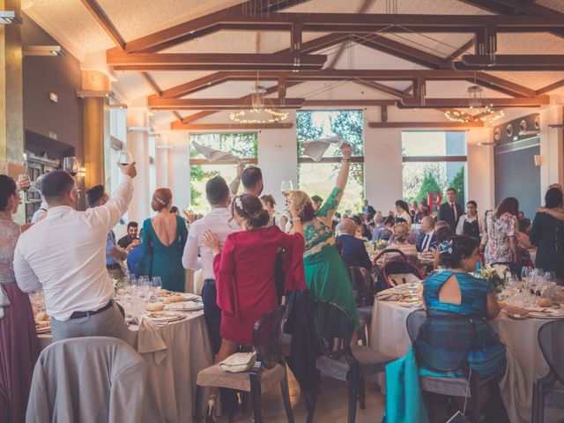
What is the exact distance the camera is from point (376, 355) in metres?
3.37

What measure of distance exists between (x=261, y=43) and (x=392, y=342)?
10.00 meters

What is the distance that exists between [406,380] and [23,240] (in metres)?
2.11

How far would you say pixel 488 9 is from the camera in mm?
9938

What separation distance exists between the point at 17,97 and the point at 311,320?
13.2ft

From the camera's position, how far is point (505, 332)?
3230mm

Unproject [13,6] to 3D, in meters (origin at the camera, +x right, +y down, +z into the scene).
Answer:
(-2.78, -2.13, 5.44)

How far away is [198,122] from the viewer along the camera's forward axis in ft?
57.6

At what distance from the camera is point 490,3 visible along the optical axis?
9.80 m

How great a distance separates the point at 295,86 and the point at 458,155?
242 inches

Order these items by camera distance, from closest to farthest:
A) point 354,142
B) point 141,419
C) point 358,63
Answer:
point 141,419
point 358,63
point 354,142

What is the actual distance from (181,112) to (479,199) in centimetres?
1060

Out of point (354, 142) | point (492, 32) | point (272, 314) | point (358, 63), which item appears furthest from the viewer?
point (354, 142)

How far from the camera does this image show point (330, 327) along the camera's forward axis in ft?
10.6

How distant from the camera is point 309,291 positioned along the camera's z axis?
383 cm

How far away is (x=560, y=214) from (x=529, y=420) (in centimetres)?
263

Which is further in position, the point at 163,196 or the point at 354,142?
the point at 354,142

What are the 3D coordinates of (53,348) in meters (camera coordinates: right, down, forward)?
(-0.97, 0.58, 2.23)

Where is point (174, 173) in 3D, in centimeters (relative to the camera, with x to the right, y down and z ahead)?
(-364, -129, 1767)

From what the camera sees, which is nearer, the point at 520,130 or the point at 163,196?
the point at 163,196

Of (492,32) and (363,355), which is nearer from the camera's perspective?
(363,355)

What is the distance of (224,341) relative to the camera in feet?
10.8

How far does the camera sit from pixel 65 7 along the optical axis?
23.1ft
